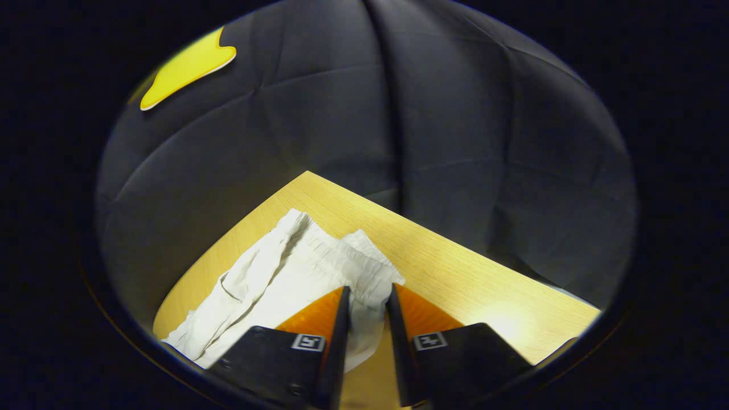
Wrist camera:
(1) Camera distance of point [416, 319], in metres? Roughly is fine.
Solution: The camera is 0.08 metres from point [416, 319].
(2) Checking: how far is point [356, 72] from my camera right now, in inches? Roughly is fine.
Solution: I'd say 11 inches.
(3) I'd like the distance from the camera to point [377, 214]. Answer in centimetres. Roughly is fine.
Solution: Roughly 24 centimetres from the viewpoint.
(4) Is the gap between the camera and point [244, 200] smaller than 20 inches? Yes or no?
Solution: Yes
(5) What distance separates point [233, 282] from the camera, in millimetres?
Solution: Its depth is about 157 millimetres.
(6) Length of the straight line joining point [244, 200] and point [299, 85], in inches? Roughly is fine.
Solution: ~11 inches
